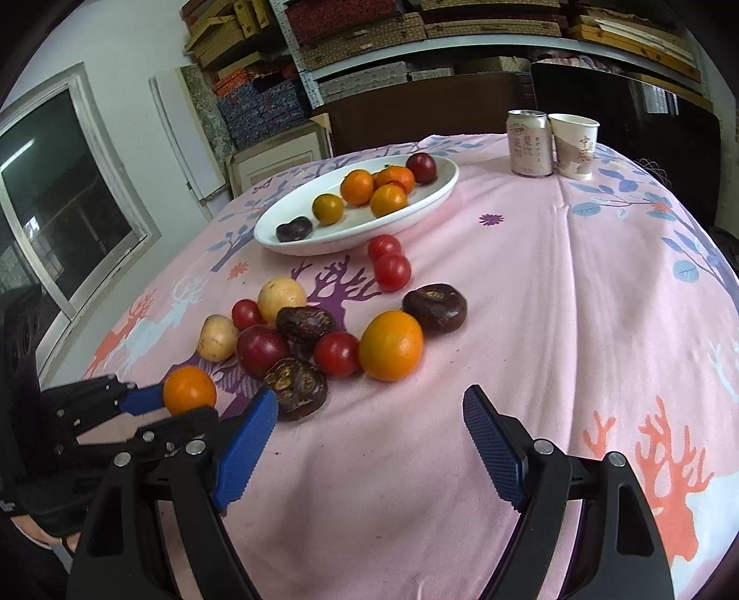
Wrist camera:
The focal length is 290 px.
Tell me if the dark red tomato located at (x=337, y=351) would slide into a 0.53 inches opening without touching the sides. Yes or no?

no

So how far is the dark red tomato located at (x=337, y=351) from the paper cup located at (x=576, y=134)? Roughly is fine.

about 14 inches

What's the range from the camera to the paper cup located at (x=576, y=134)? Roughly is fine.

about 9 inches

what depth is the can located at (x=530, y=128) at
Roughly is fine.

about 10 inches

